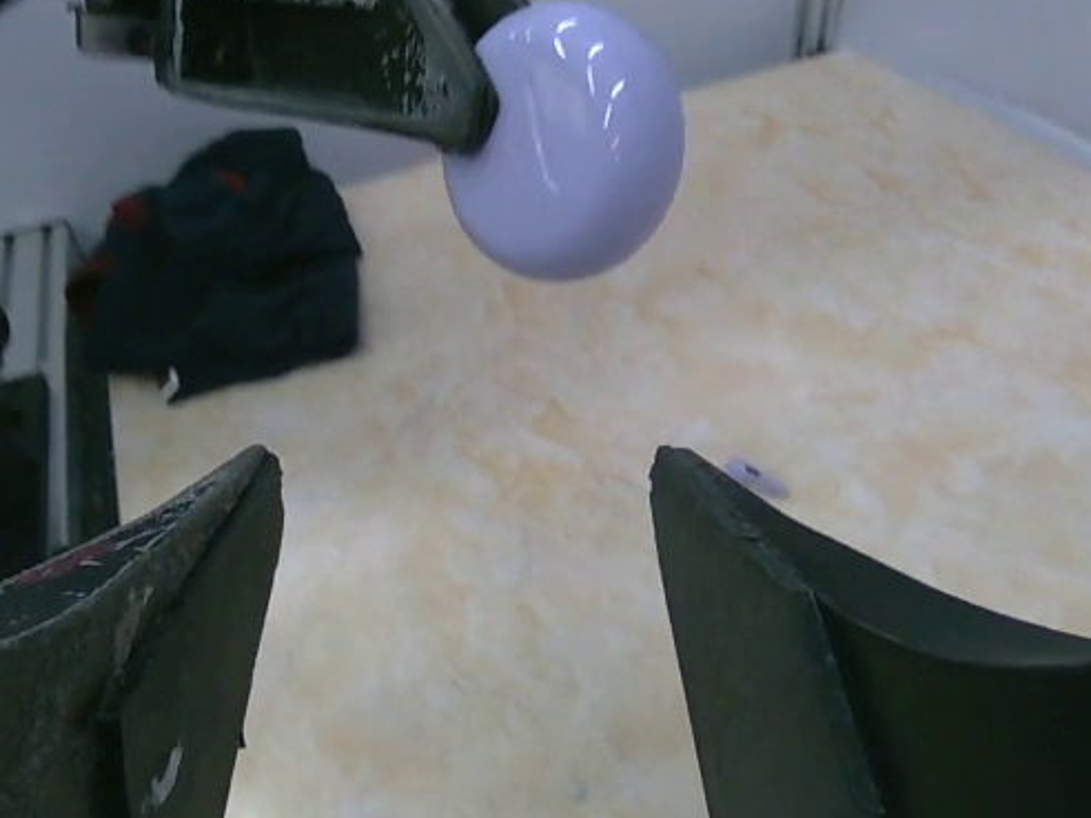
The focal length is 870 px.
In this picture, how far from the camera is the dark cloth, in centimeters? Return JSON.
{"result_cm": 55.6}

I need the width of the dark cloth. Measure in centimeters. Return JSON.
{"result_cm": 20.2}

